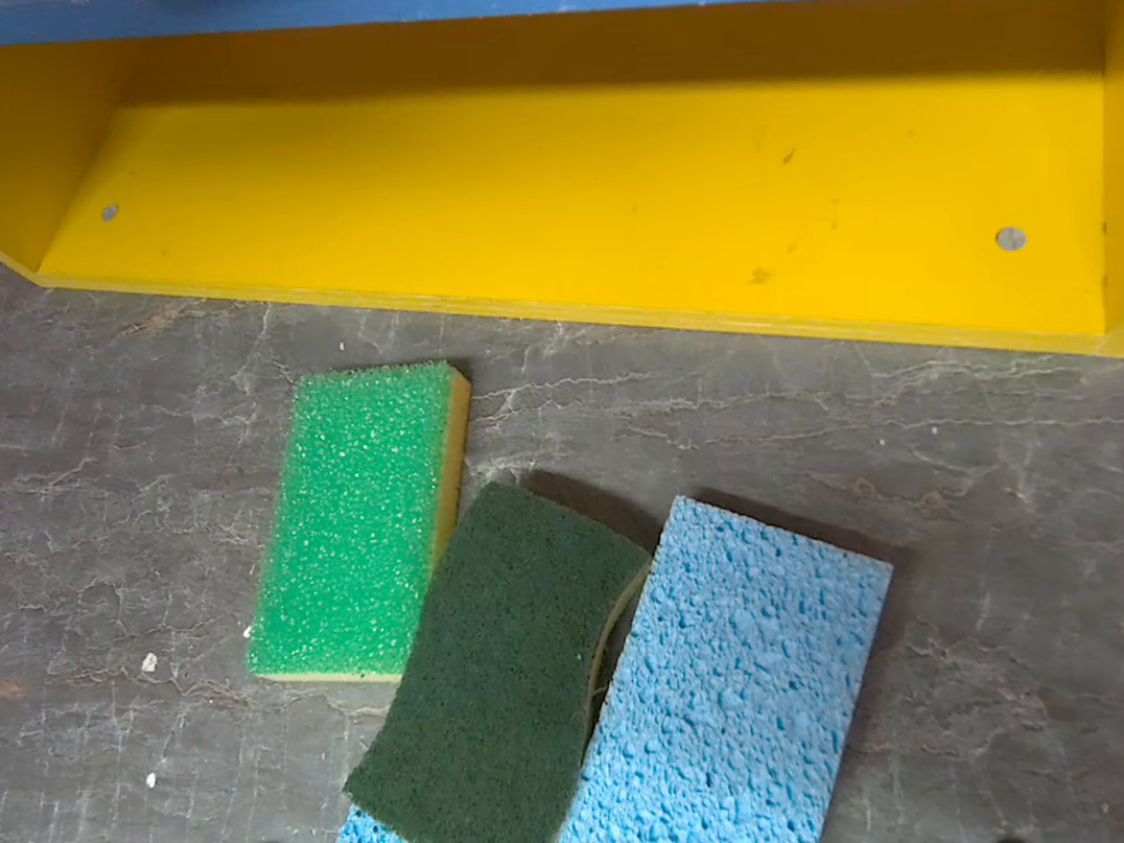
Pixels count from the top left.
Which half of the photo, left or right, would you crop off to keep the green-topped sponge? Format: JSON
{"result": "right"}
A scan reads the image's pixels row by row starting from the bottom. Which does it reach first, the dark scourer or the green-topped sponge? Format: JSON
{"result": "the dark scourer"}
